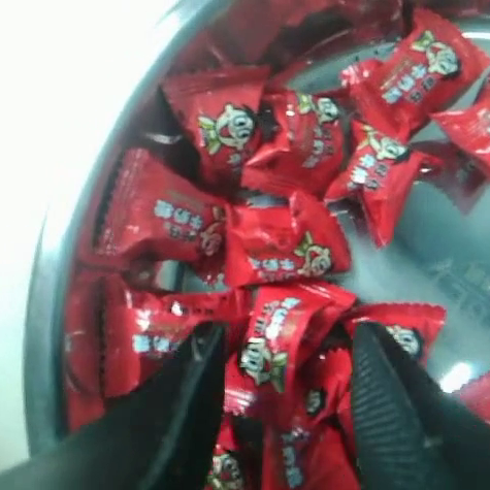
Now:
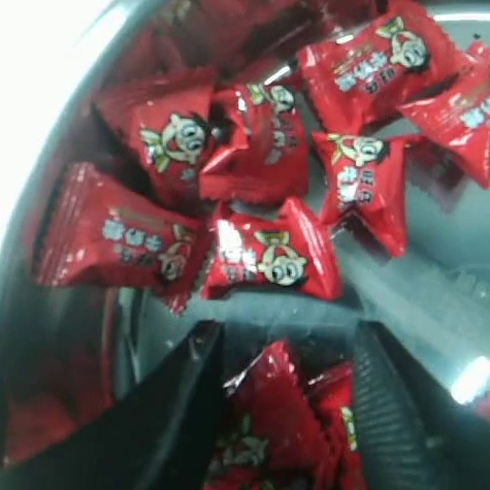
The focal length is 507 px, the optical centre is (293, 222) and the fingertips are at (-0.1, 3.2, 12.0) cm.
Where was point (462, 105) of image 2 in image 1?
[489, 118]
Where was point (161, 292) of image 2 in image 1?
[200, 265]
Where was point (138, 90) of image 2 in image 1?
[200, 80]
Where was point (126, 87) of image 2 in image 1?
[190, 76]
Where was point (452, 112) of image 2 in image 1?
[480, 124]
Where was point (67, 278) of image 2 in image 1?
[123, 249]
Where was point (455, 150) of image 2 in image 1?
[480, 157]
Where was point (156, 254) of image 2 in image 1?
[198, 231]
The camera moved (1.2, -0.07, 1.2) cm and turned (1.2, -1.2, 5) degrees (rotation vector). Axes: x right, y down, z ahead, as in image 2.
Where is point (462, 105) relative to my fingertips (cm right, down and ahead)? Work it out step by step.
Match in image 1: (489, 118)
Lens distortion: small
Corrected for the turn = (489, 118) rotated by (-1.2, 1.2, -5) degrees = (491, 111)
Parallax in x = 491 - 462 = 29 px
Pixels from centre = 491 - 293 = 198 px
Depth = (focal length * move right - pixels from centre * move ahead) / parallax = (507 * 1.2 - 198 * 1.2) / 29 = (608.4 - 237.6) / 29 = 370.8 / 29 = 12.8 cm
Right of the camera = (x - centre x) * depth / focal length = (462 - 293) * 12.8 / 507 = 4.3 cm
Down from the camera = (y - centre y) * depth / focal length = (105 - 222) * 12.8 / 507 = -3.0 cm
From the fingertips = (right, down, depth) - fingertips = (4.3, -3.0, 12.8) - (-0.1, 3.2, 12.0) = (4.4, -6.2, 0.8) cm
Between the fingers? no
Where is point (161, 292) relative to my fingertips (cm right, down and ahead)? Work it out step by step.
Match in image 1: (200, 265)
Lens distortion: small
Corrected for the turn = (200, 265) rotated by (-1.2, 1.2, -5) degrees = (215, 283)
Parallax in x = 215 - 161 = 54 px
Pixels from centre = 215 - 293 = -78 px
Depth = (focal length * move right - pixels from centre * move ahead) / parallax = (507 * 1.2 - (-78) * 1.2) / 54 = (608.4 - (-93.6)) / 54 = 702 / 54 = 13.0 cm
Right of the camera = (x - centre x) * depth / focal length = (161 - 293) * 13.0 / 507 = -3.4 cm
Down from the camera = (y - centre y) * depth / focal length = (292 - 222) * 13.0 / 507 = 1.8 cm
From the fingertips = (right, down, depth) - fingertips = (-3.4, 1.8, 13.0) - (-0.1, 3.2, 12.0) = (-3.3, -1.4, 1.0) cm
Between the fingers? maybe
